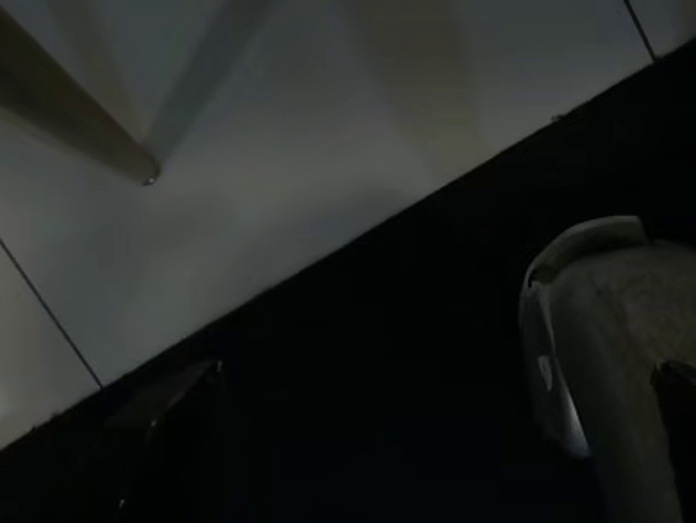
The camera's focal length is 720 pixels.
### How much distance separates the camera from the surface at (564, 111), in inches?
18.1 in

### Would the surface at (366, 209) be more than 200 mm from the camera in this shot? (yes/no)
yes

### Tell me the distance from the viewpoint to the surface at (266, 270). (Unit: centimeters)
47.1 cm

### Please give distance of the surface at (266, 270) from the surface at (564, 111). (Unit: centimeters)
21.8 cm

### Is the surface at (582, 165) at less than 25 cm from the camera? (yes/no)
no

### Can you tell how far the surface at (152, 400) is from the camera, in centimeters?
9.3 cm

